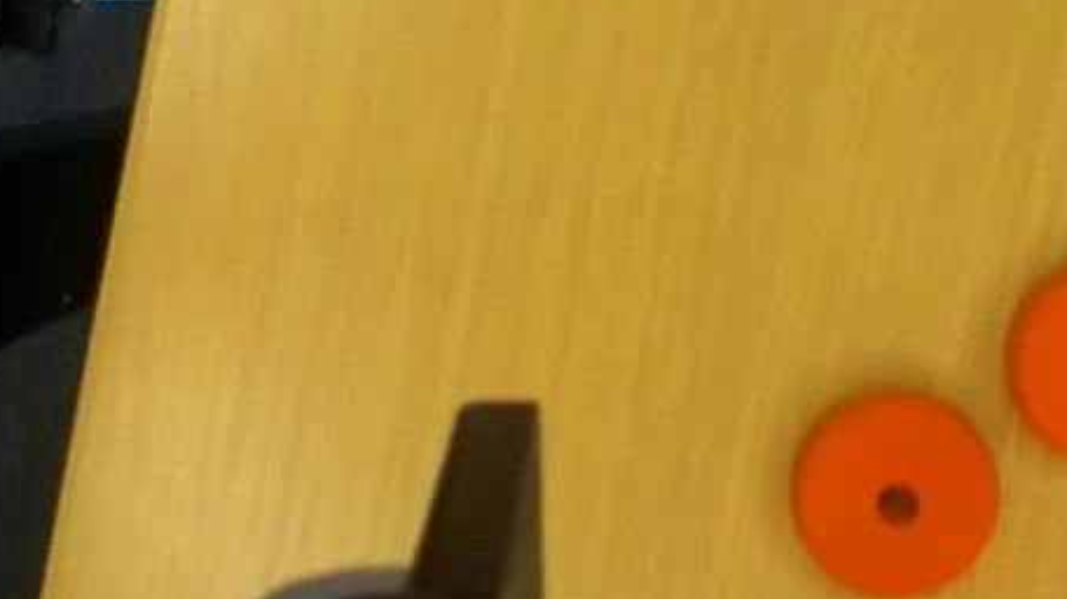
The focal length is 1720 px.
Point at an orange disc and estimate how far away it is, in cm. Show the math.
Pixel: (899, 471)
Edges: (794, 496), (997, 496)
Apparent size = 997 - 794 = 203 px
Physical size ~ 3.6 cm
Distance from the camera = focal length * physical size / apparent size = 1720 * 3.6 / 203 = 30.5 cm
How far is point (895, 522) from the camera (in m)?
0.308
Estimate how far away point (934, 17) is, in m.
0.303
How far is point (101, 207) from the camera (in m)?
0.818
